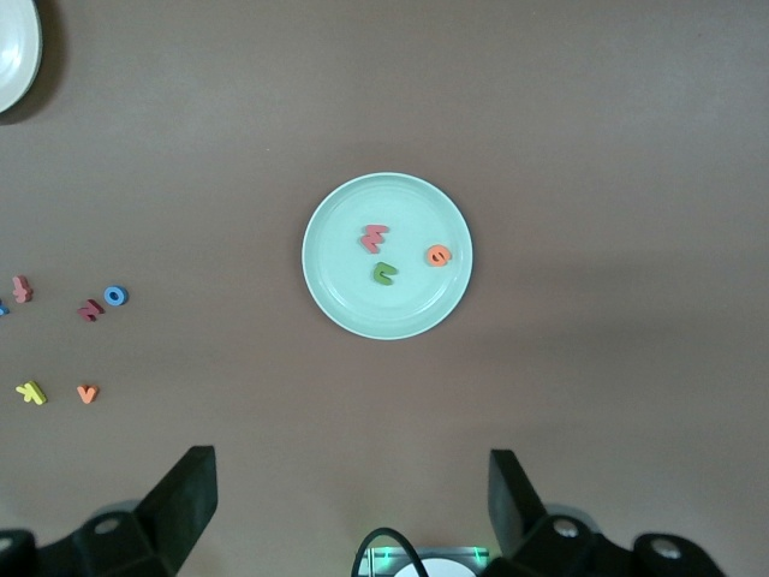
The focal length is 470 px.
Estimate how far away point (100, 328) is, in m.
0.60
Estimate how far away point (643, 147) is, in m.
0.53
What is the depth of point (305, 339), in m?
0.60
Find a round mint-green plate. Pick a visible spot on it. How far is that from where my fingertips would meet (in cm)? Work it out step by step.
Where the fingertips would meet: at (357, 459), depth ≈ 16.4 cm
Round mint-green plate: at (421, 216), depth ≈ 54.9 cm
Forward = object depth − fingertip depth = 54.9 − 16.4 = 38.5 cm
Right of the fingertips ≈ 5.0 cm
Down from the fingertips ≈ -14.6 cm
Distance = √(forward² + right² + down²) = √(38.5² + 5.0² + (-14.6)²) = 41.5 cm
